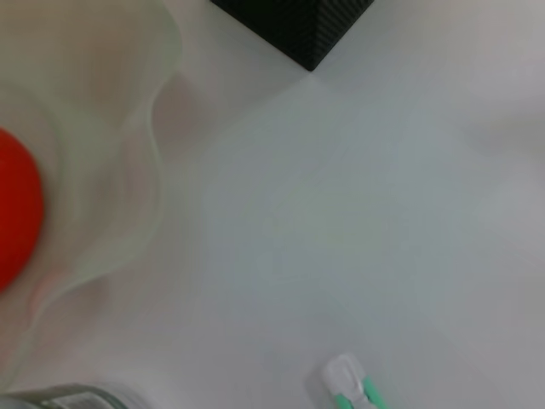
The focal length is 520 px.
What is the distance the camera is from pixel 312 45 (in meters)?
0.227

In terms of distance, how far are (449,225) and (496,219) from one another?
20 millimetres

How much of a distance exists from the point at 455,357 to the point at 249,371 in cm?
8.3

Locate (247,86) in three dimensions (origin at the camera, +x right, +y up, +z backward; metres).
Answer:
(-0.009, 0.057, -0.246)

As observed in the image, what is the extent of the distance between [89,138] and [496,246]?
184 millimetres

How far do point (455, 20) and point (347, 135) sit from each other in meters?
0.080

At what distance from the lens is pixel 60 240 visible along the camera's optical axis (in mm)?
225

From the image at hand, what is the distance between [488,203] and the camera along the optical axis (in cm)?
22.7

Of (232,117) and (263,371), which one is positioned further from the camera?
(232,117)

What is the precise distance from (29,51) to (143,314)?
0.454 feet

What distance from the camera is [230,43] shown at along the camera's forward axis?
0.827ft

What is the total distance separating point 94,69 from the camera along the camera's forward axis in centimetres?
24.4

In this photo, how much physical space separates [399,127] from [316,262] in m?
0.074

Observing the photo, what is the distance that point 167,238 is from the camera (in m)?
0.227

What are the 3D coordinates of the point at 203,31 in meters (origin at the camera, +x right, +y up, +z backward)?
(-0.031, 0.086, -0.254)

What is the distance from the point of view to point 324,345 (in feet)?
0.699

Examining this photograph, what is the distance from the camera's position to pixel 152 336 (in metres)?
0.216

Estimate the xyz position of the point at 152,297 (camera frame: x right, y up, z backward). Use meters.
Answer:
(-0.049, -0.039, -0.220)

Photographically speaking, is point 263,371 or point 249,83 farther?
point 249,83

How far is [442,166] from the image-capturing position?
23.2cm
